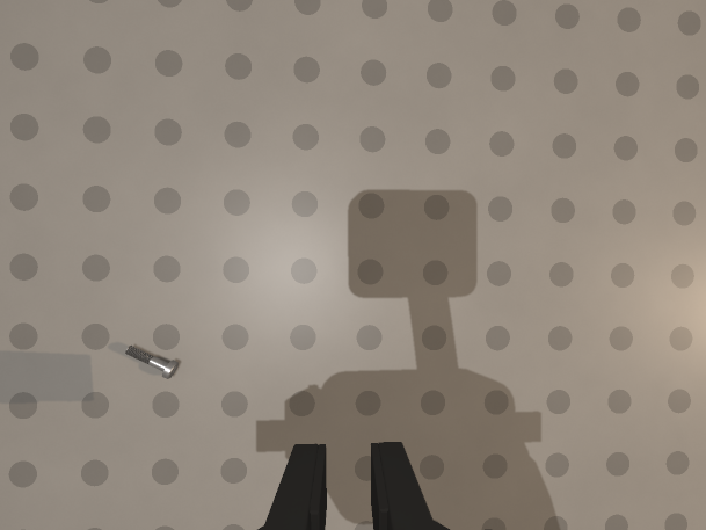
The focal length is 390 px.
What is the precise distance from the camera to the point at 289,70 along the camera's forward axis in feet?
0.691

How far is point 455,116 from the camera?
0.215m

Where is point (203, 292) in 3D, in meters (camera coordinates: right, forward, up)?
(-0.079, 0.210, -0.015)

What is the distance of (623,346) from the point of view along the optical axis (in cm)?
22.1

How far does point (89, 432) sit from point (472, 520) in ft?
0.695

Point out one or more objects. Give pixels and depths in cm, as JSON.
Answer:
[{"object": "bolt", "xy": [153, 361], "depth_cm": 20.2}]

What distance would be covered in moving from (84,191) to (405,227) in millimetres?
169

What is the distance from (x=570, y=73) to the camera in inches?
8.59

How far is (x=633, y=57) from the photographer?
220 mm

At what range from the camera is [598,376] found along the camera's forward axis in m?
0.221

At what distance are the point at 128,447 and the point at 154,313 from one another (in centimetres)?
7.2

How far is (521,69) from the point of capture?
217 millimetres

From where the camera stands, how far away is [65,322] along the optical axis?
0.206 m

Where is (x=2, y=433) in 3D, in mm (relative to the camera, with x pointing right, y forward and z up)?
(-181, 205, -87)

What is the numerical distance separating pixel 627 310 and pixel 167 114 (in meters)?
0.274
